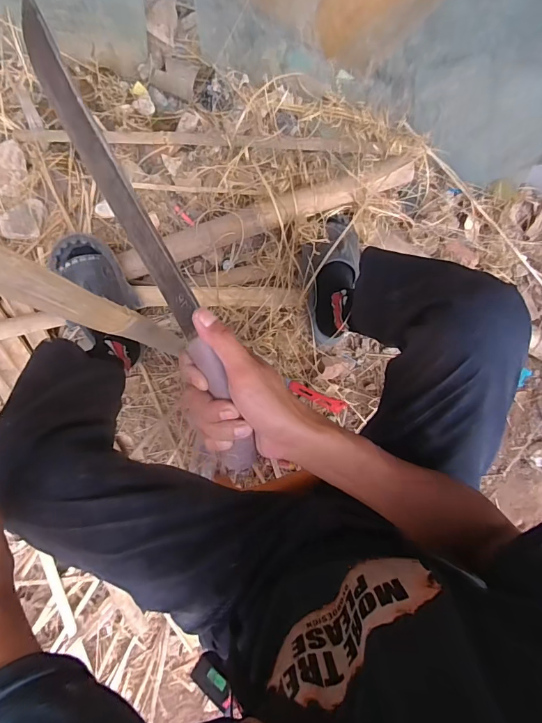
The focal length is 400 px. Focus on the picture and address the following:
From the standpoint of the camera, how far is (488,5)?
73.3 cm

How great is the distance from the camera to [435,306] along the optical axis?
0.441 meters

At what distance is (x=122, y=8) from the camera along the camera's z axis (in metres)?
0.803

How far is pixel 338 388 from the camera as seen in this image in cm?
94.2

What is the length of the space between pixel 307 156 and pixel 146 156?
36.8 cm

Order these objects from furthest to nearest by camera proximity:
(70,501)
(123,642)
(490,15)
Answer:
(123,642) → (490,15) → (70,501)

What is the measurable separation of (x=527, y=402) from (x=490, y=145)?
58.8 centimetres

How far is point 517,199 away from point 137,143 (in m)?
0.897

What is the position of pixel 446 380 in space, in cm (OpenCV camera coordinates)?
(18.6, 2.0, 42.2)

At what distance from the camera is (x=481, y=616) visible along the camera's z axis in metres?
0.295

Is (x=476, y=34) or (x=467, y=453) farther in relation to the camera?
(x=476, y=34)

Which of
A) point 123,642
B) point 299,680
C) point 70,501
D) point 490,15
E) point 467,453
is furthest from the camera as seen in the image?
point 123,642

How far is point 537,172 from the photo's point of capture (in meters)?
0.973

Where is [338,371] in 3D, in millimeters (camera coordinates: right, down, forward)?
(152, 23, 893)

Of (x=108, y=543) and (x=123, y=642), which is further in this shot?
(x=123, y=642)

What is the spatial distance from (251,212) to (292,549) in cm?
63.5

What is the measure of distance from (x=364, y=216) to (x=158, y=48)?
2.019ft

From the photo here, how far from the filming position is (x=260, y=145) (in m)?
0.903

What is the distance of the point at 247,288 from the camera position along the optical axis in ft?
2.893

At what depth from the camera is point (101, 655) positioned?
0.845m

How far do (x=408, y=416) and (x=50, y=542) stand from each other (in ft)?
1.350

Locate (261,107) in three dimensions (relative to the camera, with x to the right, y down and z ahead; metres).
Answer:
(-0.022, -0.584, 0.918)

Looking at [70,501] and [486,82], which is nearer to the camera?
[70,501]
